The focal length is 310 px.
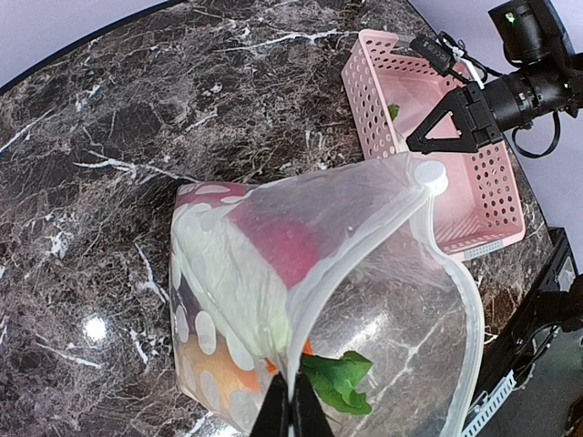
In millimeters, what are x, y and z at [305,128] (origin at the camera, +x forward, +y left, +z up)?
(376, -27, 113)

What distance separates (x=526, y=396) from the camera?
40.7cm

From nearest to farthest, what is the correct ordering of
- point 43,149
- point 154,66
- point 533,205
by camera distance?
point 43,149
point 154,66
point 533,205

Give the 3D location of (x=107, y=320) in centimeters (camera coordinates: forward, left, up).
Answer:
(28.5, 18.7, -10.7)

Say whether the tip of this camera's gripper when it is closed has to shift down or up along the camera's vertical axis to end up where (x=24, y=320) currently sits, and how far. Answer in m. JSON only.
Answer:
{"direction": "down", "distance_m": 0.060}

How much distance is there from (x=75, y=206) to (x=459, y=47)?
457mm

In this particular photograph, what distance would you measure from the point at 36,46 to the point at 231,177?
346mm

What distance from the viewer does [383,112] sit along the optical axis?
0.32 metres

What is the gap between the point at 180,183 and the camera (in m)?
0.33

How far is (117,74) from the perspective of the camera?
328mm

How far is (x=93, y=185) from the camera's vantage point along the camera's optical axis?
30.3 centimetres

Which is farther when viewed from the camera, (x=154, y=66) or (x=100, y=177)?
(x=154, y=66)

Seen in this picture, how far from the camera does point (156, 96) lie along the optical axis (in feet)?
1.10

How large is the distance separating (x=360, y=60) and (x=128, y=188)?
0.31 m

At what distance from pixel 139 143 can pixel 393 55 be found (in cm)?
35.1

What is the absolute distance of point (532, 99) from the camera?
232 millimetres

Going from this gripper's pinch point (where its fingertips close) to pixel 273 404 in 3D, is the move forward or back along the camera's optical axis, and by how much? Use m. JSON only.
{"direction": "back", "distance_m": 0.021}

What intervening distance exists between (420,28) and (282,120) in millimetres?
372

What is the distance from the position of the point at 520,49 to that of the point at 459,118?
10.3 cm

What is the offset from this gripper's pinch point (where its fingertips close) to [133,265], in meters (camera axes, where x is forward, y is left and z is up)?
(0.210, 0.161, 0.006)

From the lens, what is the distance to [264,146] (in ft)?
1.18

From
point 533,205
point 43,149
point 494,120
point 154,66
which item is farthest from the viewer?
point 533,205

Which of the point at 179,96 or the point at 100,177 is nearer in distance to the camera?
the point at 100,177

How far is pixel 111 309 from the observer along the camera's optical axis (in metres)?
0.29

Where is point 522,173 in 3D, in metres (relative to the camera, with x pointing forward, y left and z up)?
(0.487, -0.470, 0.092)

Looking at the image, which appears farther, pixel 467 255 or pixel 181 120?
pixel 181 120

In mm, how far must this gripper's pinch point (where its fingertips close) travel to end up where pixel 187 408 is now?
271
